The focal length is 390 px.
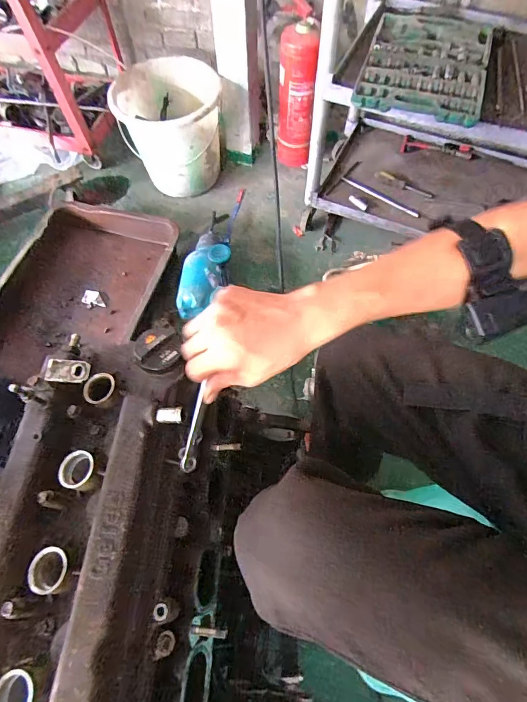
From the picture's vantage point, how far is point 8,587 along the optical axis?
13.24 inches

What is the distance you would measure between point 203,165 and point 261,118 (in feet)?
1.074

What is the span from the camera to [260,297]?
332 mm

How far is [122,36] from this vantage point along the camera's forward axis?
4.449ft

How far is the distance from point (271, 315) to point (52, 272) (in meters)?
1.098

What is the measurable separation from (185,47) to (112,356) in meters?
1.420

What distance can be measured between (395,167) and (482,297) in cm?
113.6

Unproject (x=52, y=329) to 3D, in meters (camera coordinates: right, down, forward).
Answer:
(-0.615, -0.064, 1.130)

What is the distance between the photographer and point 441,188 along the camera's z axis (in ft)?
4.053

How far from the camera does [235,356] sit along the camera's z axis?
311 millimetres

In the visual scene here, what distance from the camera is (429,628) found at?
25.8 cm

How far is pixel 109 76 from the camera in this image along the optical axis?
1.469 m

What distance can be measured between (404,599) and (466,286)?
9.55 inches

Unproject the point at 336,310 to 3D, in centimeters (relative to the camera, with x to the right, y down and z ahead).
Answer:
(6.0, -3.3, 32.0)

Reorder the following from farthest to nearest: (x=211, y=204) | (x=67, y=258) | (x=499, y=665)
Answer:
(x=211, y=204), (x=67, y=258), (x=499, y=665)

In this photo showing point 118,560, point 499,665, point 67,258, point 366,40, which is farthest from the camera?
point 67,258

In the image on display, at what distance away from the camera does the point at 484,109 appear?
855mm

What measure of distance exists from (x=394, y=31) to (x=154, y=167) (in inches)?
30.85

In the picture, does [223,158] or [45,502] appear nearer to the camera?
[45,502]

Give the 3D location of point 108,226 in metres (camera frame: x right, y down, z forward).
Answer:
(-0.504, -0.404, 1.260)

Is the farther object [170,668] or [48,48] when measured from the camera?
[48,48]

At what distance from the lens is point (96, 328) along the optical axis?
1147 millimetres

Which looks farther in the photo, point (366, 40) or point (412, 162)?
point (412, 162)
